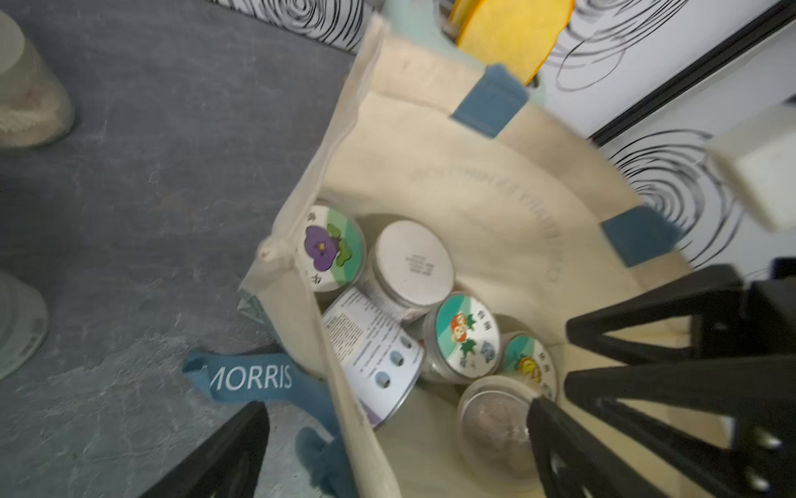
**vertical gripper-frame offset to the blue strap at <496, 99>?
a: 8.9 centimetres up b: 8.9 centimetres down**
a

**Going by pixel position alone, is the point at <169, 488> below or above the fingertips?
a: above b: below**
b

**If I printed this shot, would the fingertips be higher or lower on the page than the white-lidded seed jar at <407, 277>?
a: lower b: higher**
a

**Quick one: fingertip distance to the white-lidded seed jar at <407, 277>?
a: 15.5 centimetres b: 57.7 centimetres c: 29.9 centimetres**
a

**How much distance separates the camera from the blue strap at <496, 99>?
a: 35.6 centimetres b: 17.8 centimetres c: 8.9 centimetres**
b

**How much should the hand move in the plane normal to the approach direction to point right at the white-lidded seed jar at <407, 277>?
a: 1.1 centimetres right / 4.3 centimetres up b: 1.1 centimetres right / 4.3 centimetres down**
b

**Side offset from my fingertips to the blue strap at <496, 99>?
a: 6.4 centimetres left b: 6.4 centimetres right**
b

